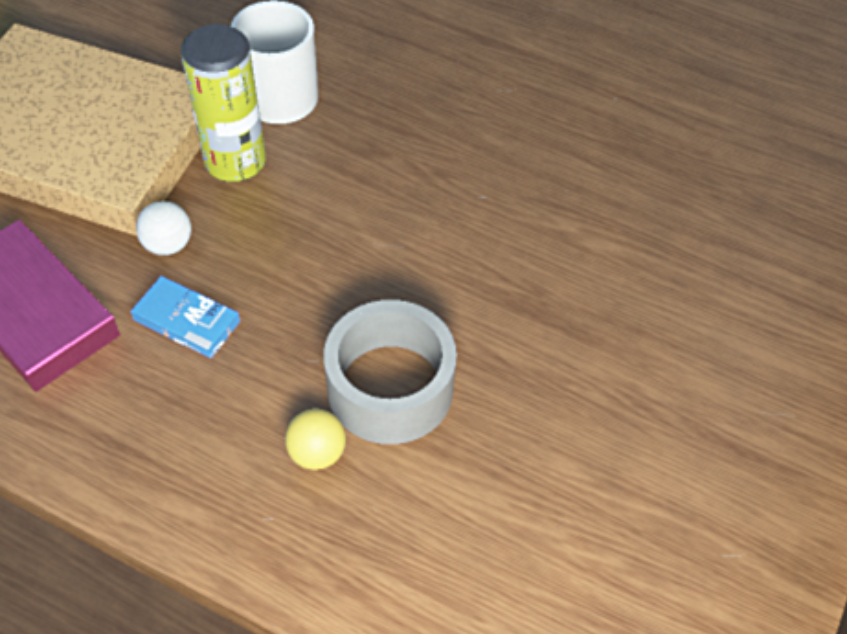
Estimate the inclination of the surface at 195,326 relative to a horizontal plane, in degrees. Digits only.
0

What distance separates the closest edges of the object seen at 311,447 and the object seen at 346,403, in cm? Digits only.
0.8

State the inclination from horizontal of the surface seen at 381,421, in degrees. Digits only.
90

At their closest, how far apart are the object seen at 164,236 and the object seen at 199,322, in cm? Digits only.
2.1

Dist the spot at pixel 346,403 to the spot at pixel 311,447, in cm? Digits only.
4.1

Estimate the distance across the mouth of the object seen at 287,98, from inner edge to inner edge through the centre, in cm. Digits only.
6.3

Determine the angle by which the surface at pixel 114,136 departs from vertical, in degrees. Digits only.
90

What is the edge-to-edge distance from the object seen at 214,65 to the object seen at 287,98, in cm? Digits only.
2.6

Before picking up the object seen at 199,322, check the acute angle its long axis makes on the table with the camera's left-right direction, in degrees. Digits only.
29

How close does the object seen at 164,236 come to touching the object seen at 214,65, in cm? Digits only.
5.5

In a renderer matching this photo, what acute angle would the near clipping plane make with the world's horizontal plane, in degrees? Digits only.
35

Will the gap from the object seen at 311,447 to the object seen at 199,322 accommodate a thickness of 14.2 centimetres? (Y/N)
N

